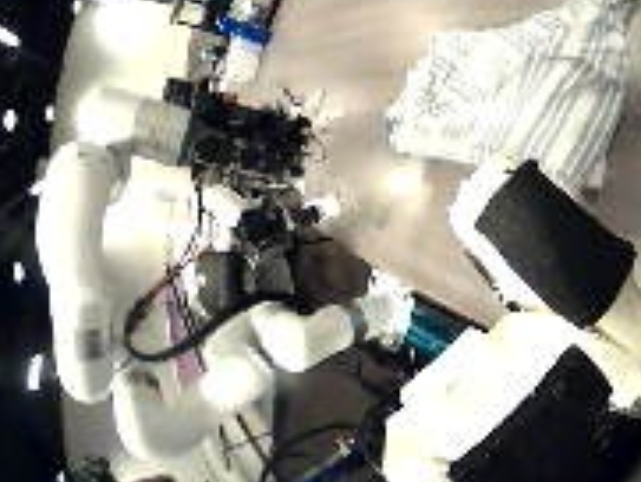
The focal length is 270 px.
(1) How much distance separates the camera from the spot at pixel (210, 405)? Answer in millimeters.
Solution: About 374mm.
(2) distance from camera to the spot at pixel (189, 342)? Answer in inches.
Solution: About 15.5in.
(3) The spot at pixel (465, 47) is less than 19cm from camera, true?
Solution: No.
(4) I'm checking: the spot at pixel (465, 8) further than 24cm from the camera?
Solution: Yes.
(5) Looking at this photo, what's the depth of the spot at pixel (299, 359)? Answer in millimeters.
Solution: About 449mm.
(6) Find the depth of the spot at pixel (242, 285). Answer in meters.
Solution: About 1.851m.
